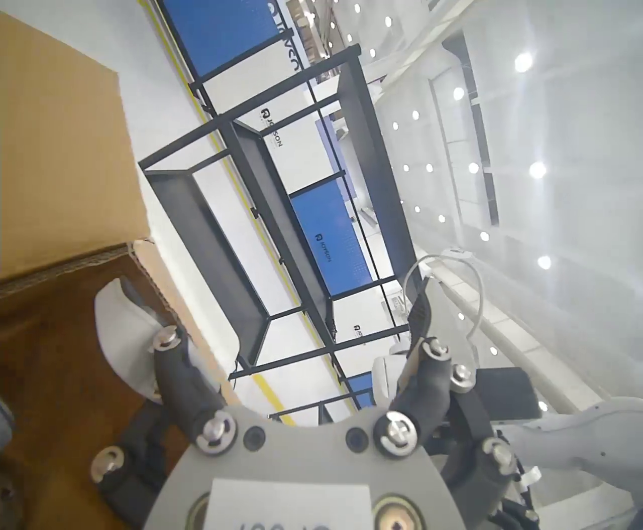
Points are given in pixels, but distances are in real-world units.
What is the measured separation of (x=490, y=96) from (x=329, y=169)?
4.166 meters

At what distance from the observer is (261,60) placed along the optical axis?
2.219m

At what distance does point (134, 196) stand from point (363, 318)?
138.50 inches

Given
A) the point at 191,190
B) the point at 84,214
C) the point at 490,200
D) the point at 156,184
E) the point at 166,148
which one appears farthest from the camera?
the point at 490,200

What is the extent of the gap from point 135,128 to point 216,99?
4.427ft

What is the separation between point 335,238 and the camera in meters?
2.903

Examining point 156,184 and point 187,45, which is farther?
point 187,45

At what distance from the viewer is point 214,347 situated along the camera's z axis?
482mm

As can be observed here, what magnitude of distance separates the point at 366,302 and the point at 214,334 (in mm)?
3106

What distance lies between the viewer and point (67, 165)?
13.4 centimetres

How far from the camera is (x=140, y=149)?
4.563 feet

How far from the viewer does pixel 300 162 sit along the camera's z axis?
259.8cm

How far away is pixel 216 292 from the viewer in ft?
2.925

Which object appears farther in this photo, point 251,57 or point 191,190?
point 251,57

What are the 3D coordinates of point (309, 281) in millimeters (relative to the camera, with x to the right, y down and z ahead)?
(7, 41, 847)

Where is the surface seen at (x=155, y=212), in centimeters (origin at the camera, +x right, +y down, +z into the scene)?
(-28.8, -10.9, 45.0)

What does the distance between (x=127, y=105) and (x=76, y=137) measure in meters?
1.826

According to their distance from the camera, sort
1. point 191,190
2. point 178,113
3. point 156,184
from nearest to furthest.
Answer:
point 156,184 → point 191,190 → point 178,113

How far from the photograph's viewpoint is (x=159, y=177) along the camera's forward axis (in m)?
0.799

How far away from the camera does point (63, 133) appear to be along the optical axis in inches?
5.20

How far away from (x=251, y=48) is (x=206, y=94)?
2.064 feet

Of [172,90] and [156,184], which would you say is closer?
[156,184]

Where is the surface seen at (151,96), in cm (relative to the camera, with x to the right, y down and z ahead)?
(-113.3, -126.3, 165.9)
